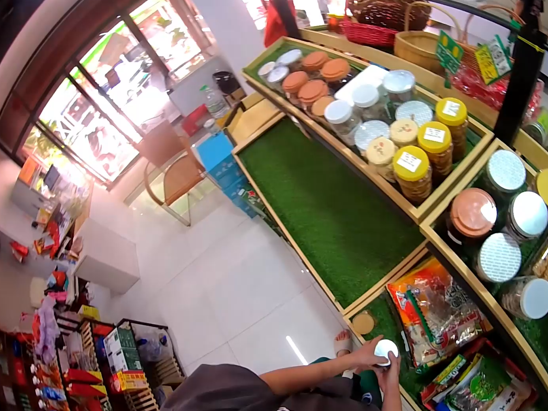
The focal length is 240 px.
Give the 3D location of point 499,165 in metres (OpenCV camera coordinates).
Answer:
(0.474, -0.097, 0.346)

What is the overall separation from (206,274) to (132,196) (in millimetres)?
1826

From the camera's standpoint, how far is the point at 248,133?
5.584 ft

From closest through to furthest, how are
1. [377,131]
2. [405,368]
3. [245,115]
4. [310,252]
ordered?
[377,131]
[405,368]
[310,252]
[245,115]

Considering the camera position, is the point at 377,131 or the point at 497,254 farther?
the point at 377,131

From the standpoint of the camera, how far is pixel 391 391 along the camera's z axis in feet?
1.545

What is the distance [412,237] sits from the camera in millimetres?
808

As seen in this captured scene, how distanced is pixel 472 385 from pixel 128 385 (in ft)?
5.667

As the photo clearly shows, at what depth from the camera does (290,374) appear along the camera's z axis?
0.408 m

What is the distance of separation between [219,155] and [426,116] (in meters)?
1.345

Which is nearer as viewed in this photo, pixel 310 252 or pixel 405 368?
pixel 405 368

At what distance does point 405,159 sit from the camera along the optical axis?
16.14 inches

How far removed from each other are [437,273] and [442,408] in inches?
19.50

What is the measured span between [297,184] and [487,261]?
95.9 cm

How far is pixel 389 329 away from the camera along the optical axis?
0.727 m

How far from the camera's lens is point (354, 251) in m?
0.930

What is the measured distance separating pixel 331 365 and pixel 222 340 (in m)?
1.504

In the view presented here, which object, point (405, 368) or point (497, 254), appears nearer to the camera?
point (497, 254)

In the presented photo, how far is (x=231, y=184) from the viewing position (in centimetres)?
171.9

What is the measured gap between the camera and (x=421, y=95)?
1.869ft

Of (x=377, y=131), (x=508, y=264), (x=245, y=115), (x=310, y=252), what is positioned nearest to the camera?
(x=508, y=264)

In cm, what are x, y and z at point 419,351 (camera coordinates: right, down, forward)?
(47.0, 49.3, 59.6)

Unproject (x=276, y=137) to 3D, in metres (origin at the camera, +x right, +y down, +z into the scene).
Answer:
(0.005, -0.420, 1.462)
